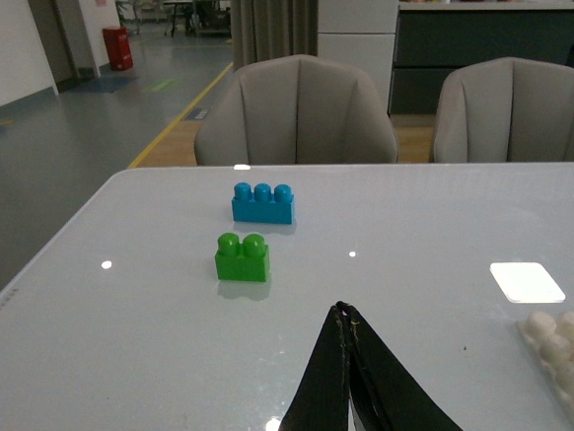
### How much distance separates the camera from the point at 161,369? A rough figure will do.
The point at 161,369 is at a depth of 40 centimetres.

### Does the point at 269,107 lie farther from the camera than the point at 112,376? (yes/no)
yes

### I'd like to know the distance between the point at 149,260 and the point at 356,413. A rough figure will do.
The estimated distance from the point at 356,413 to the point at 149,260 is 52 centimetres.

